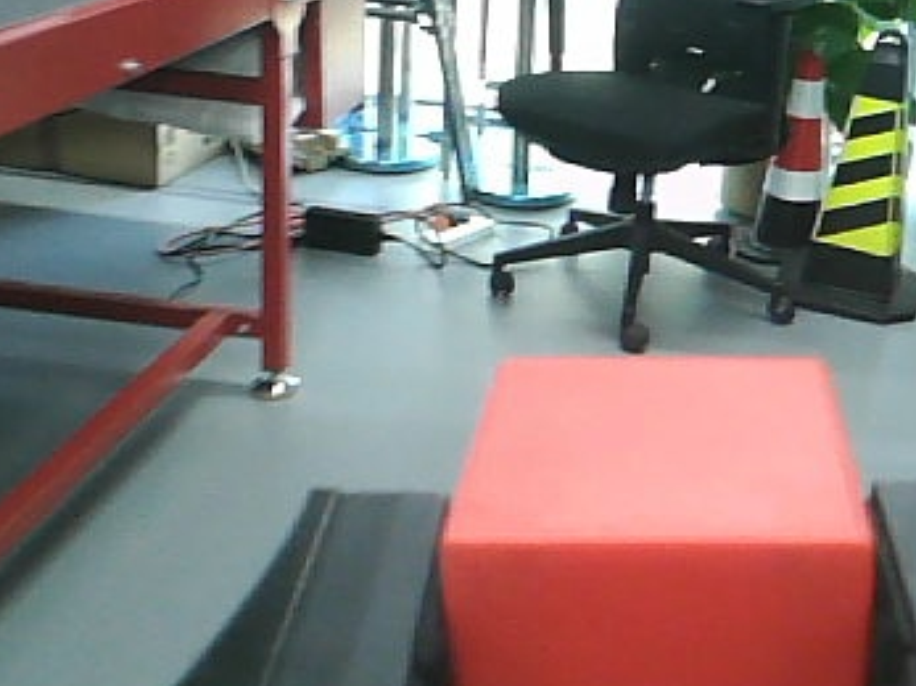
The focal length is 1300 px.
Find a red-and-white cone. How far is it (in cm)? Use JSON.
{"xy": [793, 183], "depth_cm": 314.8}
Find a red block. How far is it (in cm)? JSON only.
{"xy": [658, 550], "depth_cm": 9.2}
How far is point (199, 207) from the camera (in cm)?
325.0
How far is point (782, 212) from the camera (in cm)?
317.4
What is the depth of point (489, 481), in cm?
10.0
